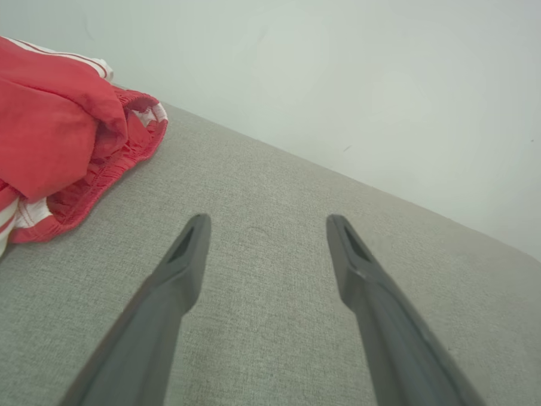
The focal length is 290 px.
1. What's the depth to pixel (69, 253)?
0.187 m
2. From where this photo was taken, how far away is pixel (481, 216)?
0.790 m
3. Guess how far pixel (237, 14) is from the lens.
0.542 m
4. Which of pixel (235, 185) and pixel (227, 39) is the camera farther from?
pixel (227, 39)
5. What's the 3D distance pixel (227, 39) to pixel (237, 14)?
0.046 m
